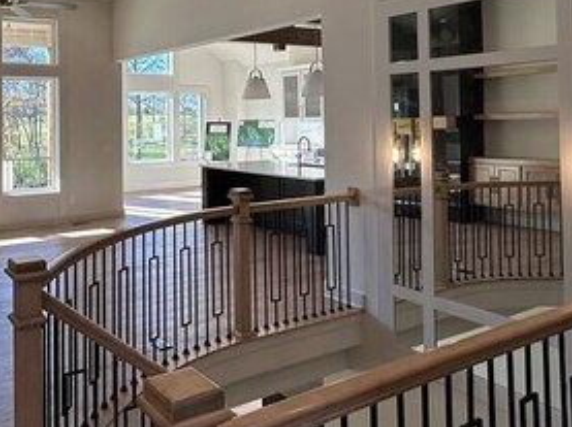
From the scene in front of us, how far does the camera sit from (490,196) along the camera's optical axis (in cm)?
433

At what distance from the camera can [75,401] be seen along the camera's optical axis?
2761 mm

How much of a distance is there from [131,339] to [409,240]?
2.17 metres

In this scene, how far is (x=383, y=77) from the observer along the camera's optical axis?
15.2 feet

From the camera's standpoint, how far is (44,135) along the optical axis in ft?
26.4

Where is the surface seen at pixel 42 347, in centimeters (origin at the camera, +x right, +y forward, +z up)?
(-97, 232, -53)

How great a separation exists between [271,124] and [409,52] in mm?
7851

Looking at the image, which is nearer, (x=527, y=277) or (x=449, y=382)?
(x=449, y=382)

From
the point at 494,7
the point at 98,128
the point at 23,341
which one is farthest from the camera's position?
the point at 98,128

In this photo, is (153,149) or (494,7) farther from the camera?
(153,149)

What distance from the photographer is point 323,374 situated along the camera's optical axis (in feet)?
16.7

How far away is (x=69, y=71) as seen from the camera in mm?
8016

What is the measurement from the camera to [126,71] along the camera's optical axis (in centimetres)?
1103

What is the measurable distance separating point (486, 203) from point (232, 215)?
67.6 inches

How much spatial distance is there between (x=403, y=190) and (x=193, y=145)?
8269 millimetres

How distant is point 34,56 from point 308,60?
18.1 feet

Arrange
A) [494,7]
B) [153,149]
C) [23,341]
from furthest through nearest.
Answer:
[153,149] → [494,7] → [23,341]

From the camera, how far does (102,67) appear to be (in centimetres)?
835

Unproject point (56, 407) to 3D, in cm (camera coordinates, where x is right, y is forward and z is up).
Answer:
(-100, 259, -83)

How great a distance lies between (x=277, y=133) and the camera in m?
12.2

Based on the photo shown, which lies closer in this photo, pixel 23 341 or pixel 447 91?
pixel 23 341

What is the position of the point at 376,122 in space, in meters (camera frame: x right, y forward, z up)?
(0.67, 4.75, 0.73)

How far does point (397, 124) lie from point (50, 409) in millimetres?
3154
